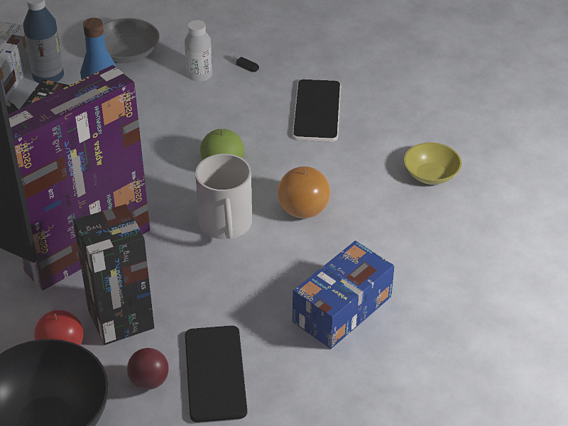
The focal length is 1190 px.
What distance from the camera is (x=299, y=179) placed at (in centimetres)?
183.6

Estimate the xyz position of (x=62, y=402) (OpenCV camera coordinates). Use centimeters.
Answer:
(-30.0, 25.6, 161.8)

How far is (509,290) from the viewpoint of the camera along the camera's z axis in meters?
1.773

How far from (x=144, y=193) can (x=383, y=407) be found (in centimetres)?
48.9

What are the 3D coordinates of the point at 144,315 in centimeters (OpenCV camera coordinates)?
(-19.7, 14.5, 168.9)

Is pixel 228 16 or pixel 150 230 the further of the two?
pixel 228 16

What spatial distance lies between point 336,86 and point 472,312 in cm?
54.9

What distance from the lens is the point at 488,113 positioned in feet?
6.789

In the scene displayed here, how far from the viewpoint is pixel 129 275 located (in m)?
1.623

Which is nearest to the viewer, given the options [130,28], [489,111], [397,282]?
[397,282]

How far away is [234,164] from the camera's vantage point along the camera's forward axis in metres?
1.844

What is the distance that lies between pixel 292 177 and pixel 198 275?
211 millimetres

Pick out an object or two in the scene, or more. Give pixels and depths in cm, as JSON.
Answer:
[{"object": "phone", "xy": [215, 374], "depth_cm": 164.8}, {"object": "plug", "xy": [245, 63], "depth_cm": 215.0}]

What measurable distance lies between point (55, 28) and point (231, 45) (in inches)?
13.01

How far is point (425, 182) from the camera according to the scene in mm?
1917

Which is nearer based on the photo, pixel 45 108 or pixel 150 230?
pixel 45 108

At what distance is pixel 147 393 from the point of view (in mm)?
1634

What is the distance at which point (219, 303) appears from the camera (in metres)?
1.752
